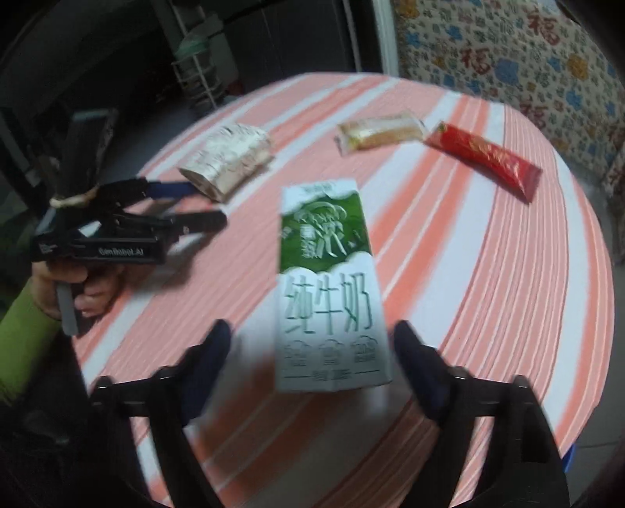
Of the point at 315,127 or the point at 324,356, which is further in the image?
the point at 315,127

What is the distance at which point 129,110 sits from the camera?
2.251m

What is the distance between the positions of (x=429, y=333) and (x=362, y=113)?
258 millimetres

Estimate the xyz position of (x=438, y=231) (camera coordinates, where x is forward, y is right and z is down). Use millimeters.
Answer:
(141, 84, -17)

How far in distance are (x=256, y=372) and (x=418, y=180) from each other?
17.6 cm

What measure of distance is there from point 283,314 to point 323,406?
0.178 ft

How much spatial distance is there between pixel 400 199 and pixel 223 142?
0.547ft

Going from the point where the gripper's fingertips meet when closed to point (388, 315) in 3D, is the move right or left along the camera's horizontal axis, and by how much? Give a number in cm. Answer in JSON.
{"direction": "right", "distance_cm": 4.0}

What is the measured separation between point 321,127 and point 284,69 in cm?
112.2

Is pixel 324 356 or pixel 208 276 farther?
pixel 208 276

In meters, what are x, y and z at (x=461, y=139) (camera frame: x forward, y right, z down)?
(0.159, 0.131, -0.103)

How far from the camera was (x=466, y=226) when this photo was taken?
0.453 feet

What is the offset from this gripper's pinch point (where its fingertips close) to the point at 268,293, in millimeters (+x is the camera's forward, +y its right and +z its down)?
(11, -26, -16)

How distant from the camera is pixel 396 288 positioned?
126 mm

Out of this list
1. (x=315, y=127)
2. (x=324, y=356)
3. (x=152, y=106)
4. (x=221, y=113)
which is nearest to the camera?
(x=324, y=356)

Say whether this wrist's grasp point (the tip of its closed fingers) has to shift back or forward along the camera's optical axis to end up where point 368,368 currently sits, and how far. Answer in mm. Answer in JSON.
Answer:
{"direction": "back", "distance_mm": 24}

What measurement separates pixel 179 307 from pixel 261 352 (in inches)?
2.83

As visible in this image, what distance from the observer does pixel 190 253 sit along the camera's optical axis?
0.174 metres

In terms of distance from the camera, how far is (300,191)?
0.598 feet

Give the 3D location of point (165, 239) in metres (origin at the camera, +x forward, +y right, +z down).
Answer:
(0.139, -0.096, -0.013)

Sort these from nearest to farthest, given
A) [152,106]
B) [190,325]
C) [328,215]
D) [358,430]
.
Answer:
[358,430] < [190,325] < [328,215] < [152,106]

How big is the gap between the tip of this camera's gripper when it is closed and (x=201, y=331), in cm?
7.0

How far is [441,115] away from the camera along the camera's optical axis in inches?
8.87

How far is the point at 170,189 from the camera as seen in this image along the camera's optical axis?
0.719ft

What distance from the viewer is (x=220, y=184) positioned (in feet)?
0.620

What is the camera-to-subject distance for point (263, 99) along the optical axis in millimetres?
347

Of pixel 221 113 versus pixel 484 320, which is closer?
pixel 484 320
